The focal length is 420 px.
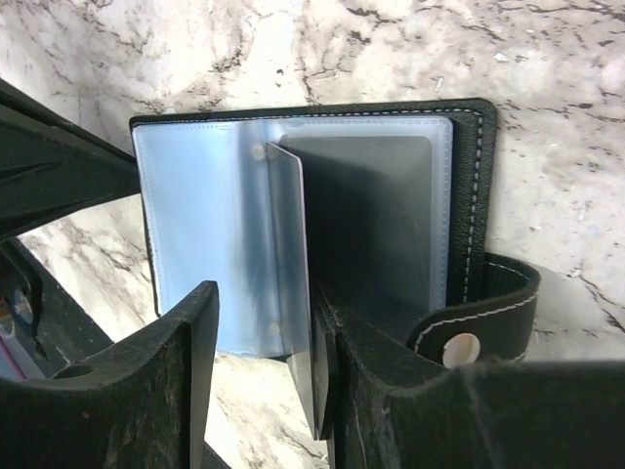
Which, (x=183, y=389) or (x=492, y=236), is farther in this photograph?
(x=492, y=236)

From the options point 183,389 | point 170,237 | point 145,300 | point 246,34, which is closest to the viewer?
point 183,389

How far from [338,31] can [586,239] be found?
0.089 meters

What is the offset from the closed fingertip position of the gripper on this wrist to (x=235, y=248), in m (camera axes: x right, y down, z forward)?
(-0.013, -0.014, 0.017)

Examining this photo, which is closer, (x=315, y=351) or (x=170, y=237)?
(x=315, y=351)

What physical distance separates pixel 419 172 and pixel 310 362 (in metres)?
0.070

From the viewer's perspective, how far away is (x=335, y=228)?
0.142 m

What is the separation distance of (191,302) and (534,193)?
95 millimetres

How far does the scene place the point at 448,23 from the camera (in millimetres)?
112

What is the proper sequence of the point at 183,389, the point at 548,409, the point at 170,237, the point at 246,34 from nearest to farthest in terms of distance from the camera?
the point at 548,409
the point at 183,389
the point at 246,34
the point at 170,237

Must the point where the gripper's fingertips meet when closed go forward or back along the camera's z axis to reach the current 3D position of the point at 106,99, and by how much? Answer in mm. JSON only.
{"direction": "forward", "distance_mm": 55}

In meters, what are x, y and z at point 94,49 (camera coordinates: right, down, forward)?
(-0.106, -0.090, 0.198)

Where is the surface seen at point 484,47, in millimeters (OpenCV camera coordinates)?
(43, -47, 109)

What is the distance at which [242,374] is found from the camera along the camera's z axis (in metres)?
0.204

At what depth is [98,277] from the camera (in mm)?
262

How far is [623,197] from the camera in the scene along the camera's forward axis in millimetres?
102

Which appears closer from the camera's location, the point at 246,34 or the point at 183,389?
the point at 183,389

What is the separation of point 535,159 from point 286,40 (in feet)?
0.275

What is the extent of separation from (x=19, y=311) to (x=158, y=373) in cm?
34.2

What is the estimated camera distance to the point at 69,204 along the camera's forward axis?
0.589 ft

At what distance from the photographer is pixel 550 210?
11.1cm

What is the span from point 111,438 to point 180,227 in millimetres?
128

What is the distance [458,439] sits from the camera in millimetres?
36

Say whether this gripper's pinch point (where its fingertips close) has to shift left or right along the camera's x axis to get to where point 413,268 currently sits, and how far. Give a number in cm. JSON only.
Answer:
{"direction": "right", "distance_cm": 4.8}

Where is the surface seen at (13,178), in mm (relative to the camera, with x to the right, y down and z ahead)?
(-120, -23, 161)

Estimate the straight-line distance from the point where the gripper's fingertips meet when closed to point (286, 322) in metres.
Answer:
0.026

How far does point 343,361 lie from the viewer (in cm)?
8.0
